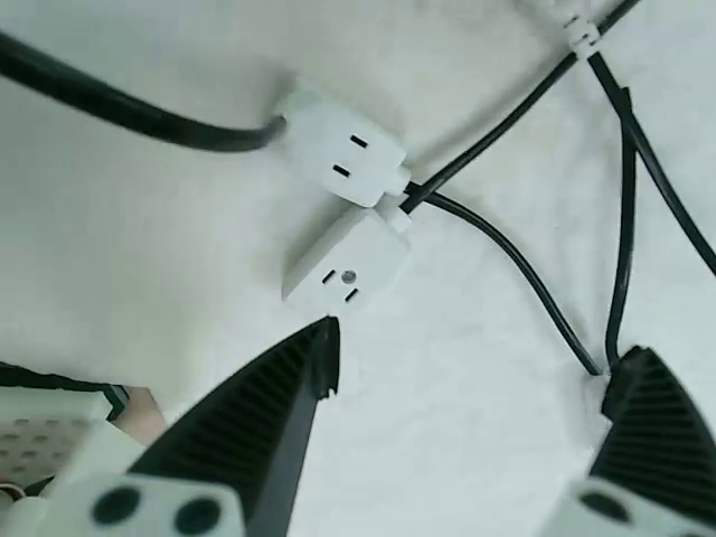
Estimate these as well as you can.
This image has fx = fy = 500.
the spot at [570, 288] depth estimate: 22.5 cm
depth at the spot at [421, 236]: 20.9 cm
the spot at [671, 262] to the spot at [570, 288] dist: 4.8 cm
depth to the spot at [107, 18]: 17.1 cm
